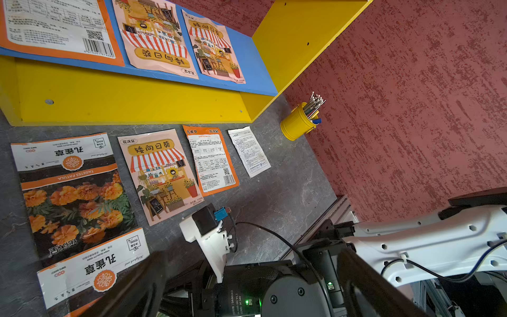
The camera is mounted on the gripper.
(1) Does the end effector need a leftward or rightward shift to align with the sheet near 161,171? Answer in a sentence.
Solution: Relative to the gripper, the sheet near 161,171 is on the left.
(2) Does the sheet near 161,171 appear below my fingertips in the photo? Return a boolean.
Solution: False.
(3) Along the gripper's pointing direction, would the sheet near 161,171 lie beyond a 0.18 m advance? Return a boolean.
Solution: true
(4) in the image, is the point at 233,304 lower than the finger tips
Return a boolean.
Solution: True.
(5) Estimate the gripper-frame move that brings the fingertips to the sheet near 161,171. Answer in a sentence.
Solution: Move the gripper 0.187 m to the left, 0.102 m down and 0.255 m forward.
